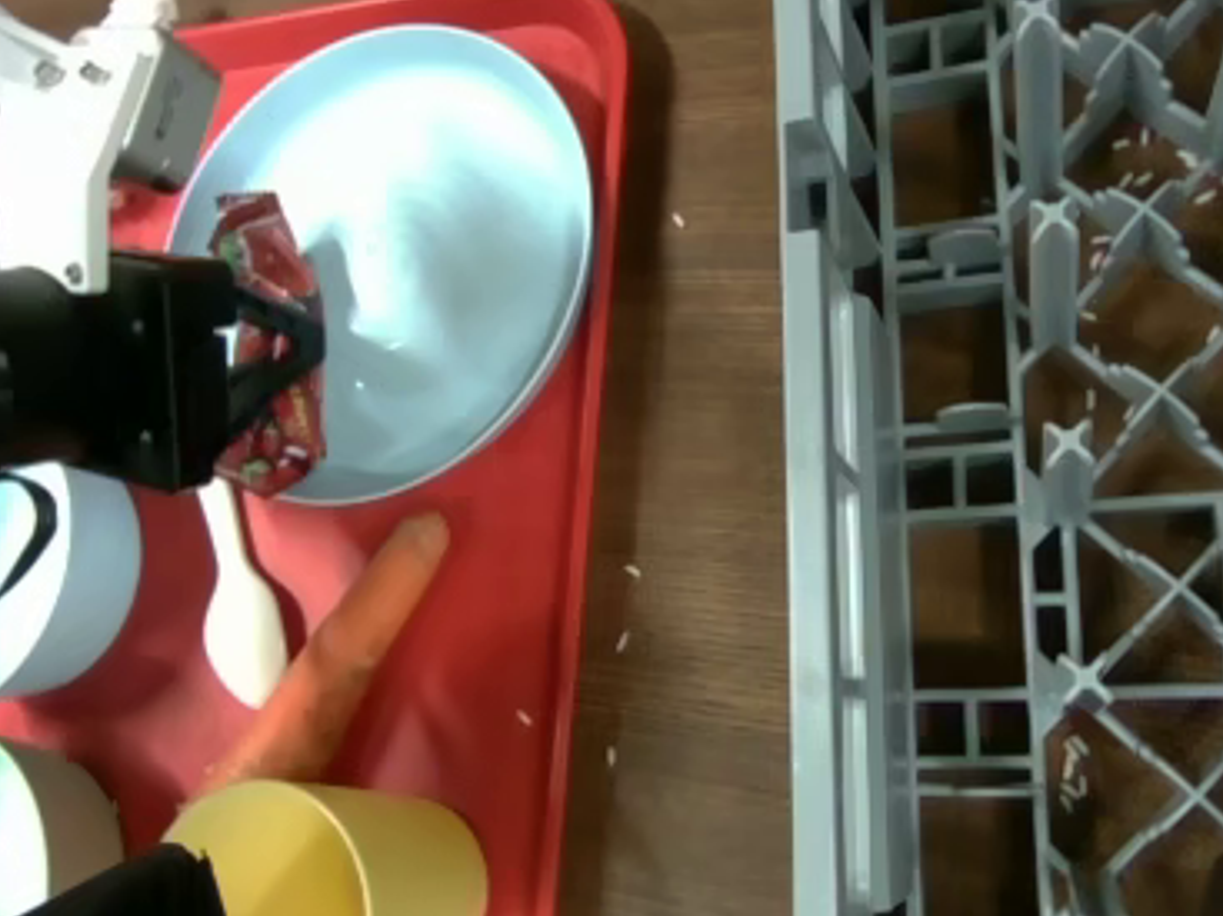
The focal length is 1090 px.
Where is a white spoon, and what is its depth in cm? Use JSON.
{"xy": [244, 627], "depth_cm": 39.2}
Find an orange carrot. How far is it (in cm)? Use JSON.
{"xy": [288, 744], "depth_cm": 35.9}
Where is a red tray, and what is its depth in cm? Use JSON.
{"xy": [444, 744], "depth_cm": 36.8}
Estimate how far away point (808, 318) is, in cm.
24.8
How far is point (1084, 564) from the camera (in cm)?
30.7
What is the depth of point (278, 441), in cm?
38.3
